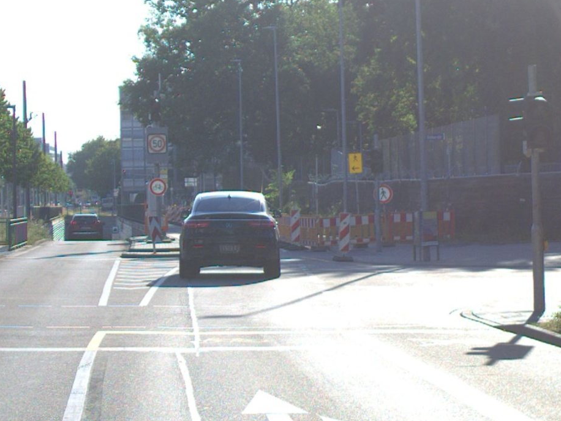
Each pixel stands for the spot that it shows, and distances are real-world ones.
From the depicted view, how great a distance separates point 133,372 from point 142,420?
419 cm

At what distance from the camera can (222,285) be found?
37.5 m

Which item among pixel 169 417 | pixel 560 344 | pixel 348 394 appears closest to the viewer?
pixel 169 417

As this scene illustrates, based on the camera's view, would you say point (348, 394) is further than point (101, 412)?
Yes

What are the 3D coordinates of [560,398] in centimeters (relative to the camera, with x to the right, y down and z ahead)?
(223, 148, 1676)

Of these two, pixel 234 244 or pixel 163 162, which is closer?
pixel 234 244

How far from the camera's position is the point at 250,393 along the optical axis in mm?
17077

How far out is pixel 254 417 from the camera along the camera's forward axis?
1532cm

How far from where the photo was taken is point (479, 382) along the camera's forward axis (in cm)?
1797

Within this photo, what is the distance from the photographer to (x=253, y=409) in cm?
1581

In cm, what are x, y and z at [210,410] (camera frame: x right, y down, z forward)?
(-52, 149, 1582)

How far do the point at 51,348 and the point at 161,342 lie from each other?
1.68 metres

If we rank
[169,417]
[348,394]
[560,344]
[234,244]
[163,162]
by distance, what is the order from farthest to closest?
[163,162] > [234,244] > [560,344] > [348,394] > [169,417]

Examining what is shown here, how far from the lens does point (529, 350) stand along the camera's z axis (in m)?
22.3

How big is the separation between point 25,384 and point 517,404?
14.1ft

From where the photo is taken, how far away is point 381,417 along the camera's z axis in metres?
15.3

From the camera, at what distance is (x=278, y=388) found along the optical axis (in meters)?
17.5

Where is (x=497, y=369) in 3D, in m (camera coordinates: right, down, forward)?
(2.01, 1.46, 19.48)

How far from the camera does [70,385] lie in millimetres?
17815

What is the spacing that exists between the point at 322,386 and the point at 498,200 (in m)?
48.9

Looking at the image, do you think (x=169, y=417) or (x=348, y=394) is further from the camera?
(x=348, y=394)

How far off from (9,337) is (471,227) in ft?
141

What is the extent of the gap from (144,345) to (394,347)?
2.79 meters
